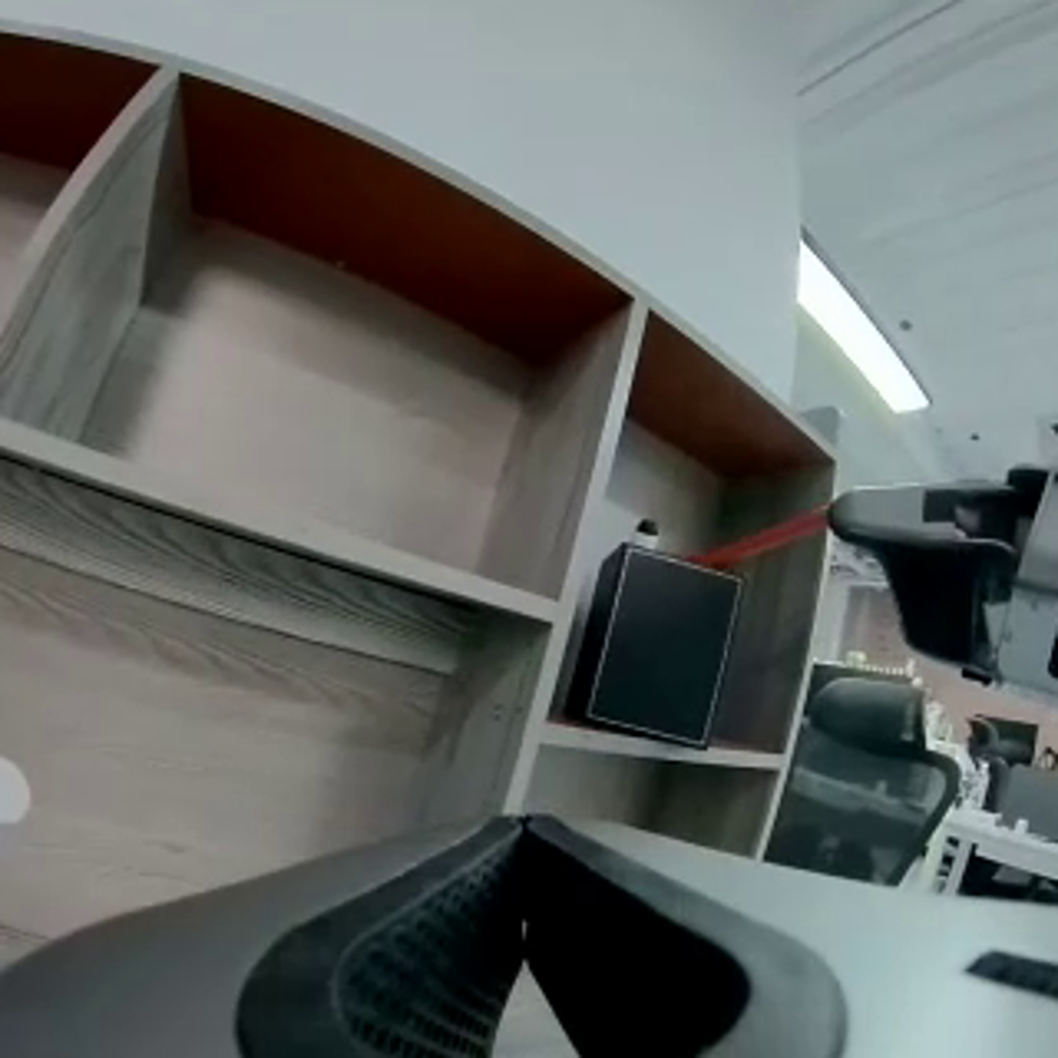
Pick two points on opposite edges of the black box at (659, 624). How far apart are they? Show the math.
True size ~ 11.4 cm
Edges: (633, 734), (675, 560)
Apparent size = sqrt((675 - 633)**2 + (734 - 560)**2) = 179 px
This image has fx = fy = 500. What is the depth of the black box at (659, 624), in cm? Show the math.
Distance = focal length * true size / apparent size = 500 * 11.4 / 179 = 31.8 cm
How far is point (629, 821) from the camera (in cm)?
46.5
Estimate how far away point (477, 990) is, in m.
0.08
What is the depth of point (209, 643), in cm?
30.0
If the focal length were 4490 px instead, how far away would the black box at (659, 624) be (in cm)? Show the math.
Distance = focal length * true size / apparent size = 4490 * 11.4 / 179 = 286.0 cm
